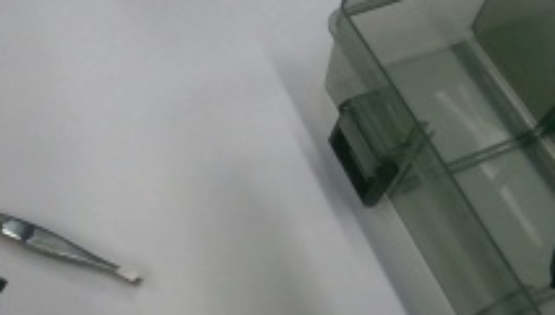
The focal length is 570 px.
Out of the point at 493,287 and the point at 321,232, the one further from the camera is the point at 321,232.
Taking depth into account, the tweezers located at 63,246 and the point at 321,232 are 3.2 inches apart.
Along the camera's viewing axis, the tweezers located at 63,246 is 6.7 inches out.
